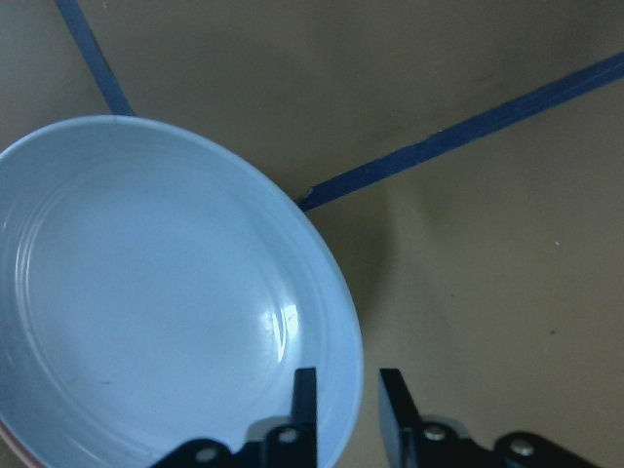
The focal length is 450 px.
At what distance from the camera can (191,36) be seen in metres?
0.206

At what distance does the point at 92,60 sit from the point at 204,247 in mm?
104

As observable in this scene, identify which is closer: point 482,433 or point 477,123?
point 477,123

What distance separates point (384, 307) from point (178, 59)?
0.155 metres

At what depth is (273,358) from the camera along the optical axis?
22.4 centimetres

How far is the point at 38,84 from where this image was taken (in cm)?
22.1

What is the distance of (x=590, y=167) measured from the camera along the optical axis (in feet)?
0.657

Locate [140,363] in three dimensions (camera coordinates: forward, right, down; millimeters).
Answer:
(235, -92, 69)

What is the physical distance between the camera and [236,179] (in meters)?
0.193

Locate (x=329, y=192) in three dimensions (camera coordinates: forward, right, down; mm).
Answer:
(216, 5, -18)

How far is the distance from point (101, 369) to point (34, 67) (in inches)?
6.12

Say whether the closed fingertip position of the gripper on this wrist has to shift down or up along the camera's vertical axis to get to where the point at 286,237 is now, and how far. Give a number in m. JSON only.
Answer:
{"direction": "up", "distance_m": 0.057}

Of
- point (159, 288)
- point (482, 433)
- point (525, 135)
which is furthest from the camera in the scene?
point (482, 433)

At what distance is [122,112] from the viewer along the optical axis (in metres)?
0.219

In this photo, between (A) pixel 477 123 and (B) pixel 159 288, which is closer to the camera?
(A) pixel 477 123

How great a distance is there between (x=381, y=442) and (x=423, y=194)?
0.142 metres

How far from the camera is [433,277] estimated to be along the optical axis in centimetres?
22.2

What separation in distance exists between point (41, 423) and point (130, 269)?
0.324 ft

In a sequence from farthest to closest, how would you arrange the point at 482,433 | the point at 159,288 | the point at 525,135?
the point at 482,433 > the point at 159,288 > the point at 525,135

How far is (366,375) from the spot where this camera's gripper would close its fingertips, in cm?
8.6

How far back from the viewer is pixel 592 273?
0.698ft

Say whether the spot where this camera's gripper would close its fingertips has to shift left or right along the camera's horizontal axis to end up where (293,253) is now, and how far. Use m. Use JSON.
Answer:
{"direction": "left", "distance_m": 0.022}

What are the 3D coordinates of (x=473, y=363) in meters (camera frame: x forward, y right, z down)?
(0.233, 0.080, 0.068)

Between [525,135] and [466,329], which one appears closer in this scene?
[525,135]

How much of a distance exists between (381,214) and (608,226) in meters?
0.104

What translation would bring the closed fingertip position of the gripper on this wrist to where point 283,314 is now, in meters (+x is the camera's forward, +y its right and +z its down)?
(0.057, -0.028, -0.020)

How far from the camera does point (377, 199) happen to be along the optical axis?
215mm
